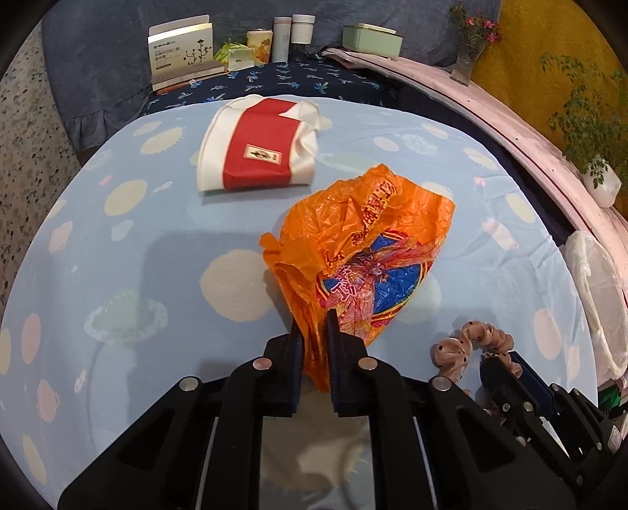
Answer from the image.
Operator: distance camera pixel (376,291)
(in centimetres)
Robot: ~12.5 cm
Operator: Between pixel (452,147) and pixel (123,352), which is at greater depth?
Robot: Pixel (452,147)
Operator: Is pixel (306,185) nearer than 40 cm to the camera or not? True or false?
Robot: True
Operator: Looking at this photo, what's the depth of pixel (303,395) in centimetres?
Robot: ~10.5 cm
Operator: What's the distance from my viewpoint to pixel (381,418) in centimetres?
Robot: ~5.2 cm
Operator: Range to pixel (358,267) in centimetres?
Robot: ~12.7 cm
